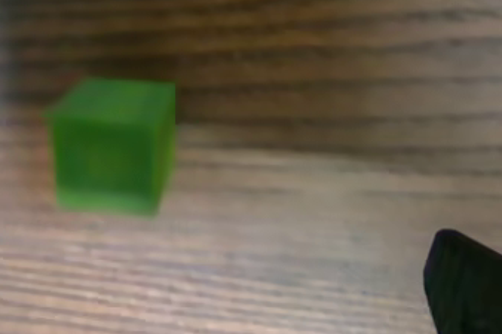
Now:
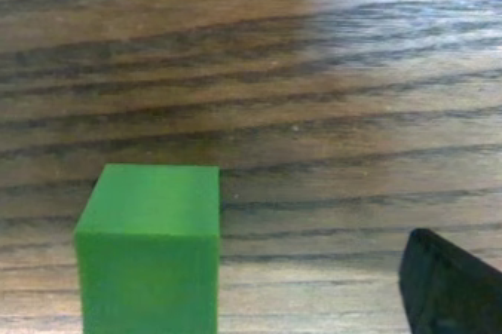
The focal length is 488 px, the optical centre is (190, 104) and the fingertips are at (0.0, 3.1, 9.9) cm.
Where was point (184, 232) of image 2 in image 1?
[132, 121]
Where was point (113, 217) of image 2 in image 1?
[81, 110]
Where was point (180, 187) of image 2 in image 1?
[139, 94]
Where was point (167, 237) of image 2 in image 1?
[119, 124]
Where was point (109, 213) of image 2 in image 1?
[79, 107]
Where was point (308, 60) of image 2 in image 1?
out of view
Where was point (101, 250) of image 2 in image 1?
[69, 131]
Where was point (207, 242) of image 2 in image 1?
[150, 130]
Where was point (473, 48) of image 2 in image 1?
out of view
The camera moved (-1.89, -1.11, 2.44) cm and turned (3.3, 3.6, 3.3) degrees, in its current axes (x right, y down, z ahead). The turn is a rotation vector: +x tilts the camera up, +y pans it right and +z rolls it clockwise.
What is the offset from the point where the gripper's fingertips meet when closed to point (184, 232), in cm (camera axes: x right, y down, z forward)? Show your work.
In image 1: (132, 121)
Lens distortion: small
Without the rotation = (132, 121) rotated by (-3.3, -3.6, -3.3) degrees = (102, 154)
Parallax in x = 102 - 184 = -82 px
Pixels from centre = 102 - 190 = -88 px
Depth = (focal length × move right - pixels from centre × move ahead) / parallax = (488 × (-1.89) - (-88) × 2.44) / (-82) = (-922.32 - (-214.72)) / (-82) = -707.6 / (-82) = 8.6 cm
Right of the camera = (x - centre x) × depth / focal length = (184 - 190) × 8.6 / 488 = -0.1 cm
Down from the camera = (y - centre y) × depth / focal length = (232 - 104) × 8.6 / 488 = 2.3 cm
Offset = (right, down, depth) - fingertips = (-0.1, 2.3, 8.6) - (0.0, 3.1, 9.9) = (-0.1, -0.8, -1.3) cm
Between the fingers? maybe
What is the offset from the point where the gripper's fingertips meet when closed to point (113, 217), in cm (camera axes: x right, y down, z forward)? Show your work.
In image 1: (81, 110)
Lens distortion: small
Without the rotation = (81, 110) rotated by (-3.3, -3.6, -3.3) degrees = (49, 146)
Parallax in y = 146 - 217 = -71 px
Pixels from centre = 146 - 104 = 42 px
Depth = (focal length × move down - pixels from centre × move ahead) / parallax = (488 × (-1.11) - 42 × 2.44) / (-71) = (-541.68 - 102.48) / (-71) = -644.16 / (-71) = 9.1 cm
Right of the camera = (x - centre x) × depth / focal length = (113 - 190) × 9.1 / 488 = -1.4 cm
Down from the camera = (y - centre y) × depth / focal length = (217 - 104) × 9.1 / 488 = 2.1 cm
Offset = (right, down, depth) - fingertips = (-1.4, 2.1, 9.1) - (0.0, 3.1, 9.9) = (-1.4, -1.0, -0.8) cm
Between the fingers? maybe
